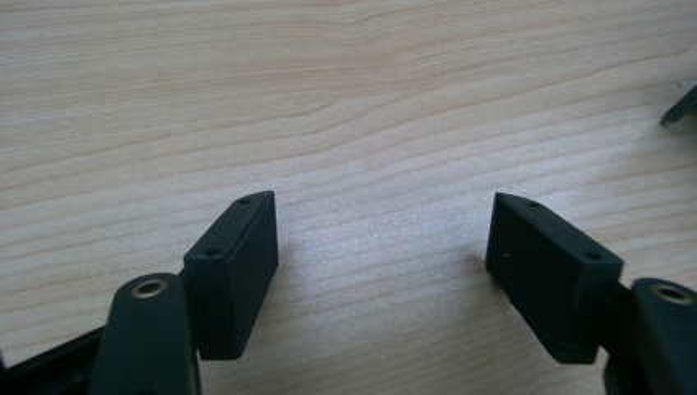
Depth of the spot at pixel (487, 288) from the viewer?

It's 11 cm away.

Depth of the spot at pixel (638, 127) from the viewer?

It's 14 cm away.

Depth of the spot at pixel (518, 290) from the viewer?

It's 8 cm away.

